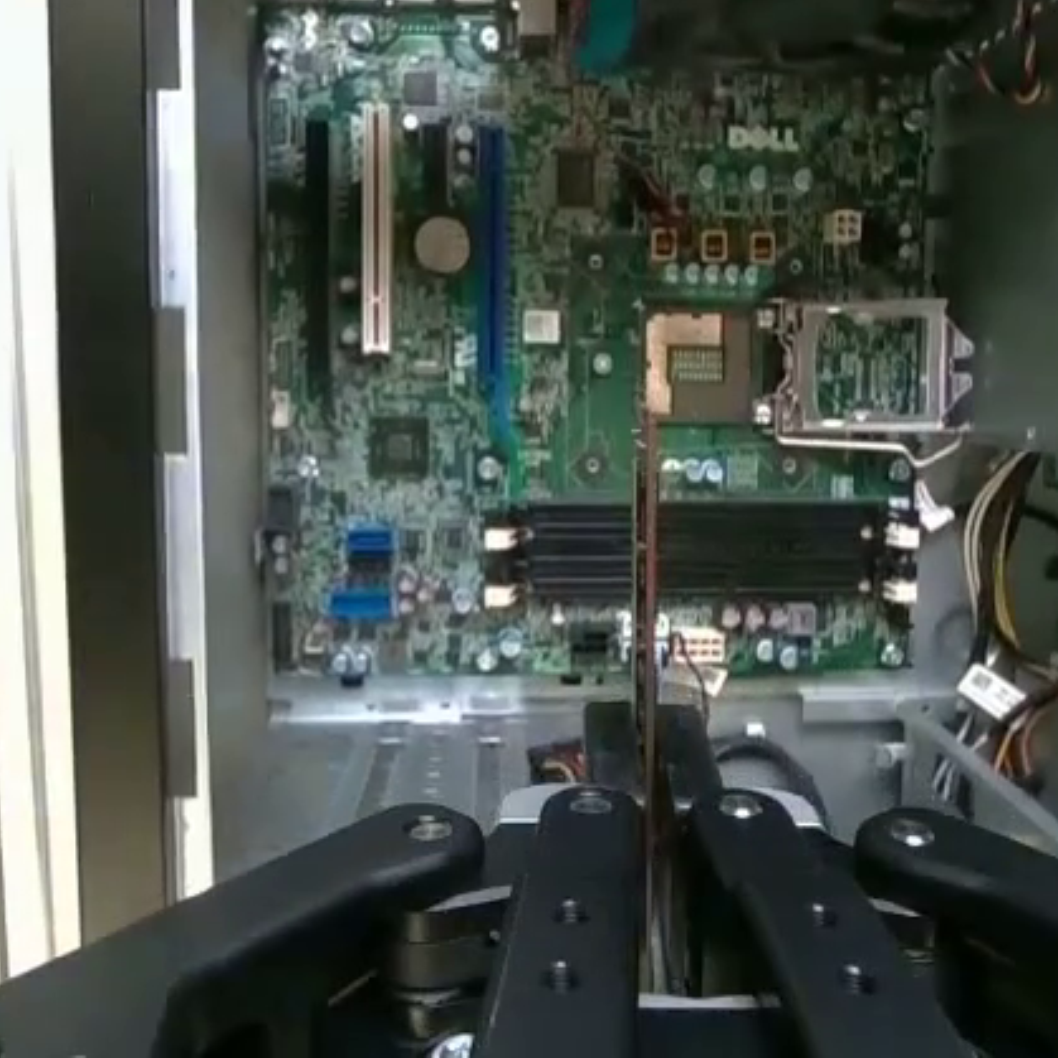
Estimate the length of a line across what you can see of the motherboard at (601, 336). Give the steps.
Physical size ≈ 22.4 cm
Endpoints: (599, 679), (603, 76)
Apparent size = √((603 - 599)² + (679 - 76)²) = 603 px
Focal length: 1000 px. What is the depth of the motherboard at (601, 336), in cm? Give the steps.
Depth = focal length · physical size / apparent size = 1000 · 22.4 / 603 = 37.1 cm
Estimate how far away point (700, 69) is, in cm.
36.1
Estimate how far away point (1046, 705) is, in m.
0.36
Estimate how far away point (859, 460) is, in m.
0.38
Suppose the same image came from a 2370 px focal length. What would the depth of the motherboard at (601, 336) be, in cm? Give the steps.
Depth = focal length · physical size / apparent size = 2370 · 22.4 / 603 = 88.0 cm
